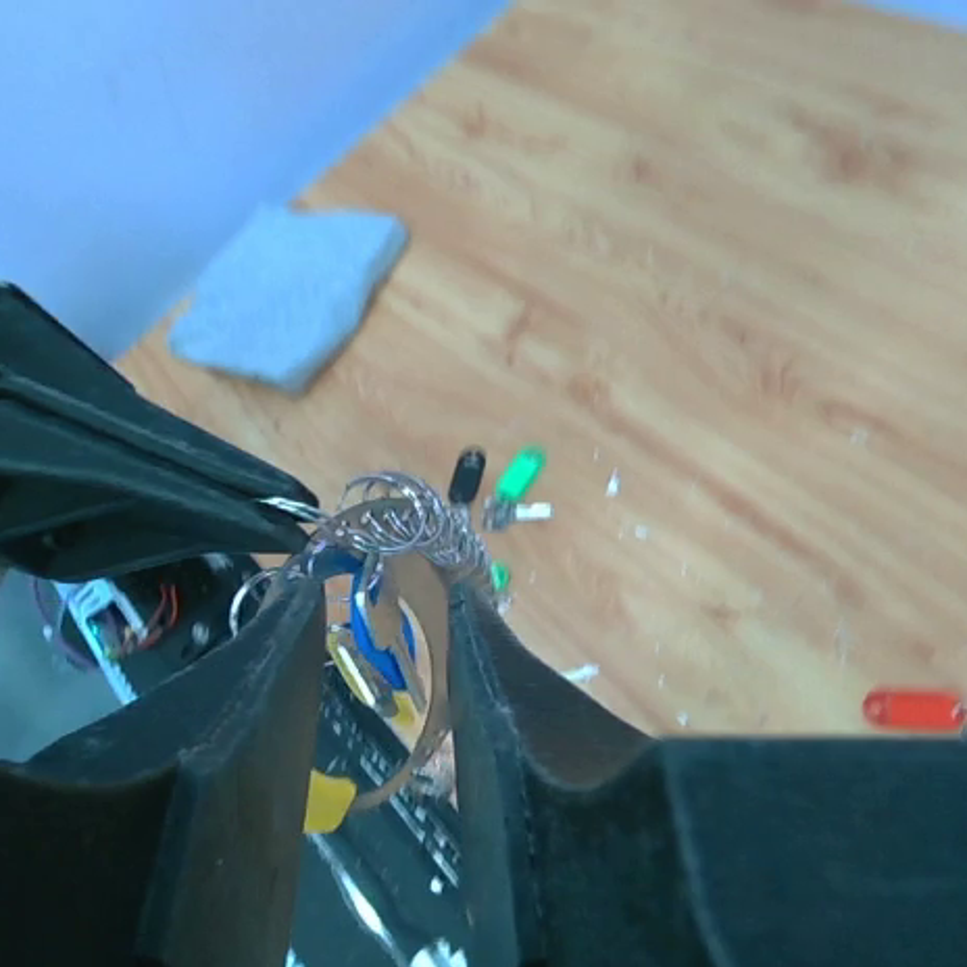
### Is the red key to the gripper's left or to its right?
Right.

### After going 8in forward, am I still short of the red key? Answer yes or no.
No.

